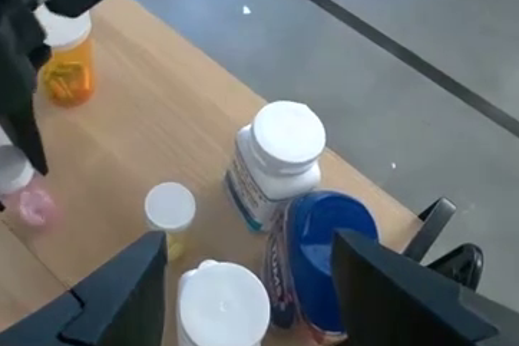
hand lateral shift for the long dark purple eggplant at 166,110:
can't see any long dark purple eggplant
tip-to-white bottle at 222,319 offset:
1 cm left, 7 cm down, 6 cm forward
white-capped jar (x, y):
278,161
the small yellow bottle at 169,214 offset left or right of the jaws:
3 cm left
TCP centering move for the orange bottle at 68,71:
11 cm left, 1 cm up
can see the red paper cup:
NO
